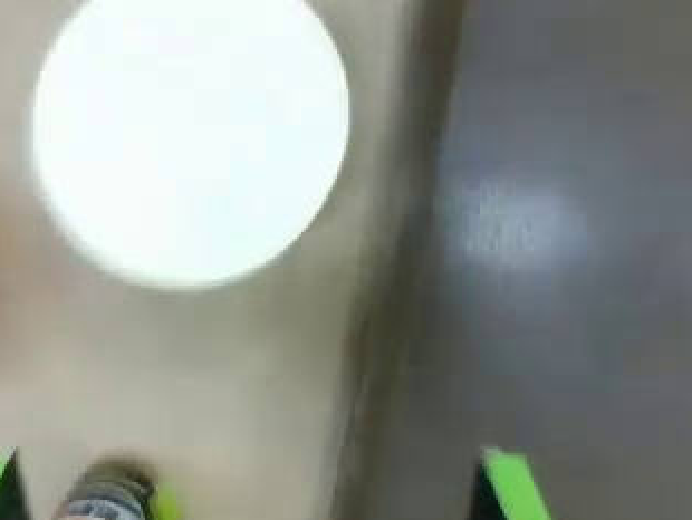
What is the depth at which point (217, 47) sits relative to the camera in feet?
0.90

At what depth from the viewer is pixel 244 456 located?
13.60 inches

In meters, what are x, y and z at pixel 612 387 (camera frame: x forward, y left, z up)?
(0.340, -0.117, -0.055)

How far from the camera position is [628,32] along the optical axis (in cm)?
31.7

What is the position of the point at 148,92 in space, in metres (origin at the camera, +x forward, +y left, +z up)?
(0.276, 0.069, 0.059)

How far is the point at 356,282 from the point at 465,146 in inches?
2.82

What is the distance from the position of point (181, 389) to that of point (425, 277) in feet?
0.37

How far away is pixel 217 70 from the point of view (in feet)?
0.90

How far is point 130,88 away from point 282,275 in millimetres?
102

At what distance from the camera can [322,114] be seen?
27.6 centimetres

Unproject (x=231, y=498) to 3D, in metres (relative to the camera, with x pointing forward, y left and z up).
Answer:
(0.349, 0.050, -0.107)

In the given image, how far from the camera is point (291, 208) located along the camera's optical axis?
0.920 ft

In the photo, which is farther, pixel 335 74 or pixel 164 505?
pixel 164 505

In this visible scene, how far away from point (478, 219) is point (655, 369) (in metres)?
0.10

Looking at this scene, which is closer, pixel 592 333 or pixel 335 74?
pixel 335 74

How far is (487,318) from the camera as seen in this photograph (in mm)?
334

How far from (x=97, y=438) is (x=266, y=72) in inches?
7.14

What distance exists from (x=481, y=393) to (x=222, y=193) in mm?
142

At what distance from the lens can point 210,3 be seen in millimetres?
270

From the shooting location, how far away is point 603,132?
32.3cm
